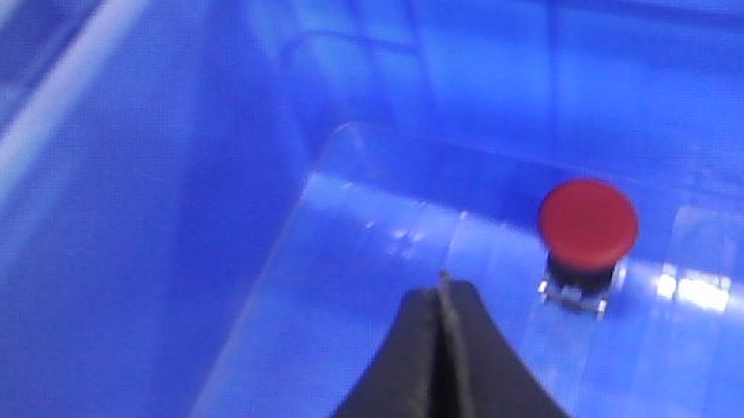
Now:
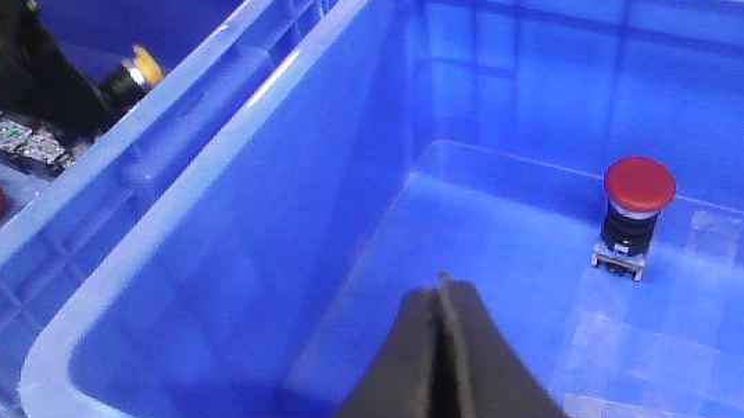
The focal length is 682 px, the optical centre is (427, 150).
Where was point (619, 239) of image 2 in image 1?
[569, 281]
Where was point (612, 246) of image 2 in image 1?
[561, 288]
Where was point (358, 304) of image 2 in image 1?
[243, 378]
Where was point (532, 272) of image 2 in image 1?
hidden
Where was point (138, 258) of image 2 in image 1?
out of view
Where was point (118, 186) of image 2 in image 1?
out of view
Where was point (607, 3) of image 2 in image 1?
out of view
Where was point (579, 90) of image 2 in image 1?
[507, 69]
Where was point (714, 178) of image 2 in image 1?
[703, 167]
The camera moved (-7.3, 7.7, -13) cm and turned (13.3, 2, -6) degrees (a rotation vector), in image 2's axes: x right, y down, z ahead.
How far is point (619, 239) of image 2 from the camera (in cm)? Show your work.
Same point in image 1: (569, 281)
Lens distortion: small
Corrected for the turn = (569, 281) rotated by (-13.3, -2, 6) degrees = (530, 469)
Parallax in y = 469 − 239 = 230 px
Pixels from centre = 469 − 150 = 319 px
Depth = (focal length × move down − pixels from centre × move ahead) ÷ parallax = (682 × 7.7 − 319 × (-13)) ÷ 230 = (5251.4 − (-4147)) ÷ 230 = 9398.4 ÷ 230 = 40.9 cm
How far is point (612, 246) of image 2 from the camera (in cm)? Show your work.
Same point in image 1: (561, 288)
Lens distortion: small
Corrected for the turn = (561, 288) rotated by (-13.3, -2, 6) degrees = (521, 476)
Parallax in y = 476 − 246 = 230 px
Pixels from centre = 476 − 150 = 326 px
Depth = (focal length × move down − pixels from centre × move ahead) ÷ parallax = (682 × 7.7 − 326 × (-13)) ÷ 230 = (5251.4 − (-4238)) ÷ 230 = 9489.4 ÷ 230 = 41.3 cm
